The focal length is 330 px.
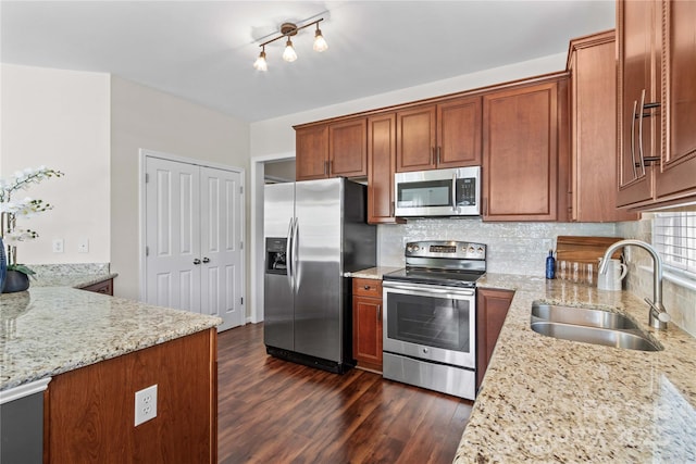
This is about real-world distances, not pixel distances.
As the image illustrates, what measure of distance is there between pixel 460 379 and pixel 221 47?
3145 mm

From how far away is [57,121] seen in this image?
2.87m

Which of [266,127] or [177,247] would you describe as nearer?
[177,247]

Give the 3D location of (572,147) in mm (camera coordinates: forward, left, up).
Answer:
(1988, -1373, 518)

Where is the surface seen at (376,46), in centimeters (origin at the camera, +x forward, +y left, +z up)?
(251, -22, 144)

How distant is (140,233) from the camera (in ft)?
10.6

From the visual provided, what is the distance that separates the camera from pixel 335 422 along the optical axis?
2.16m

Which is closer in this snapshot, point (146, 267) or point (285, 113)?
point (146, 267)

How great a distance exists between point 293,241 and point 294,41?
166 cm

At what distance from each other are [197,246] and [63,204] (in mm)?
1237

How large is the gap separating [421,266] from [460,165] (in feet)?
3.33

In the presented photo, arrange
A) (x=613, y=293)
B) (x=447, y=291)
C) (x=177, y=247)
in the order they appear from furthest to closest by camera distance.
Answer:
1. (x=177, y=247)
2. (x=447, y=291)
3. (x=613, y=293)

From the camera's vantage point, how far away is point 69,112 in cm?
291

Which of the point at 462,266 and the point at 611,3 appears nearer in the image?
the point at 611,3

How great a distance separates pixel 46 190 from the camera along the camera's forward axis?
9.20 ft

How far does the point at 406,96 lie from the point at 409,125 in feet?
1.87

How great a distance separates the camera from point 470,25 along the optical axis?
2254mm

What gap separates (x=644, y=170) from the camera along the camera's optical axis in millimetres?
832

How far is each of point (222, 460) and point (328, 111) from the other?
335cm

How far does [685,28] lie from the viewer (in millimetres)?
606

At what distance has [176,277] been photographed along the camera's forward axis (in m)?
3.53

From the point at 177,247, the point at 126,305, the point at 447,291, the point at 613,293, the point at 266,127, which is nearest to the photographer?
the point at 126,305

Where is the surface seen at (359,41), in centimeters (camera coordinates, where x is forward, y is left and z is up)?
(246, -9, 144)
